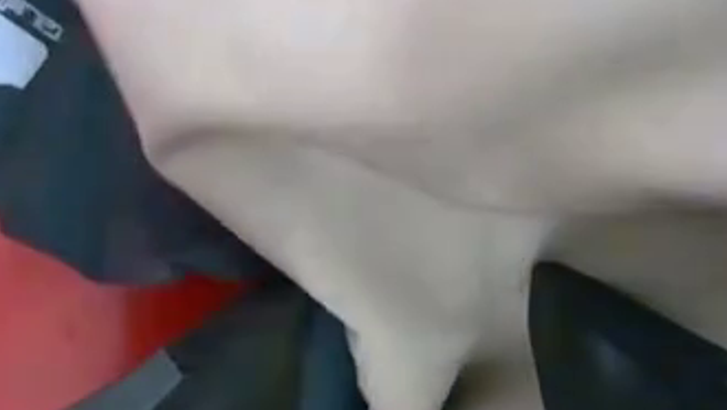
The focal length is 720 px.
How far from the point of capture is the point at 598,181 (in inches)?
3.20

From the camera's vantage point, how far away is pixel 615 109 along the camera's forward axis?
0.08 meters

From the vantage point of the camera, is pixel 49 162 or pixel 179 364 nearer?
pixel 179 364

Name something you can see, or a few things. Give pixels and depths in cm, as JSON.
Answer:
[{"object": "black fabric", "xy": [40, 142], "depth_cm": 11.0}]

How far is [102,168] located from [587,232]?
7.2 cm

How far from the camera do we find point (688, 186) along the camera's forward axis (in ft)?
0.26

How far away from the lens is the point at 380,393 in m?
0.10

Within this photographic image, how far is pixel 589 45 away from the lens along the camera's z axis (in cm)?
7.2

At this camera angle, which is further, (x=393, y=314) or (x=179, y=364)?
(x=393, y=314)

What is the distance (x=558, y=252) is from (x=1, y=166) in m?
0.09

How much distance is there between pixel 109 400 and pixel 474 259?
51 millimetres

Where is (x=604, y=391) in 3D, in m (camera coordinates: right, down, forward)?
(0.027, 0.021, 0.082)

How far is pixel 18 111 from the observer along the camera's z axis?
0.11 meters

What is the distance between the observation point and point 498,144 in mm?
81

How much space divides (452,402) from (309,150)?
0.05m

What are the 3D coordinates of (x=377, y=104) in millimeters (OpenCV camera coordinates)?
(1, -11, 79)

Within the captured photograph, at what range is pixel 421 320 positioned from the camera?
10.1 centimetres
